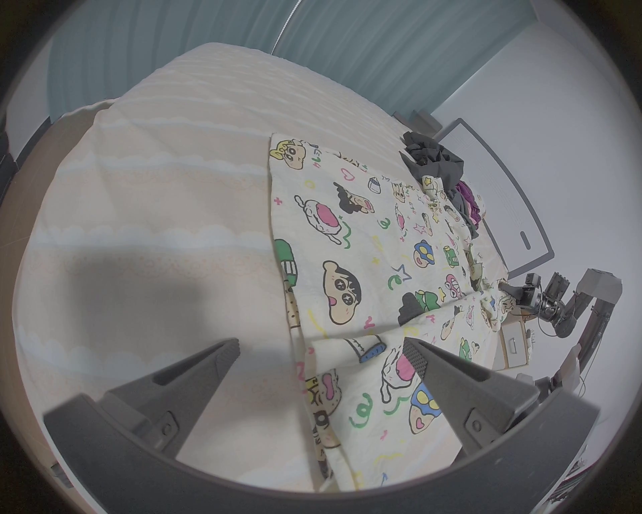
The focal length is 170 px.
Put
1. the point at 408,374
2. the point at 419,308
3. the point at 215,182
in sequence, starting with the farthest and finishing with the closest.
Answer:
the point at 419,308
the point at 215,182
the point at 408,374

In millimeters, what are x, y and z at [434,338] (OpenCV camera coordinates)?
(109, 79, 138)

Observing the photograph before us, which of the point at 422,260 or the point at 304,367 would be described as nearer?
the point at 304,367

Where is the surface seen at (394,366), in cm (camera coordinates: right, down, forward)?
(5.1, 7.5, 10.1)

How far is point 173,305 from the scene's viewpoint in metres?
0.08

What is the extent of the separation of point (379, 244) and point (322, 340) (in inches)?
5.03

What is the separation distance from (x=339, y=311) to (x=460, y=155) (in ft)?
6.45

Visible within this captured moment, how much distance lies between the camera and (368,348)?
9.7 centimetres

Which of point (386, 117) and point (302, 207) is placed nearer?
point (302, 207)

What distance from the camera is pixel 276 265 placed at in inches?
4.72

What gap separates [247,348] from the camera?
89 mm

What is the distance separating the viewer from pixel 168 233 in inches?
3.56

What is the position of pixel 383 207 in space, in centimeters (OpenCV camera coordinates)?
(8.9, -6.9, 22.9)

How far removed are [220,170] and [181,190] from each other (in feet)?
0.13

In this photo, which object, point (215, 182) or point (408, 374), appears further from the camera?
point (215, 182)

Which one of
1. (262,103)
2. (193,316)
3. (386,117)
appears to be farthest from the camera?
(386,117)

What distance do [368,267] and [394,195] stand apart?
6.90 inches

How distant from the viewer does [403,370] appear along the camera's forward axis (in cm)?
10.3

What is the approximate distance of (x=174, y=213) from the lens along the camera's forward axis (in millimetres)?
97

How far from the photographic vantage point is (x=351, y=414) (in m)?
0.07

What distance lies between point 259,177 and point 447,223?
0.44 meters

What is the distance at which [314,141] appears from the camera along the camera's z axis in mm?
227
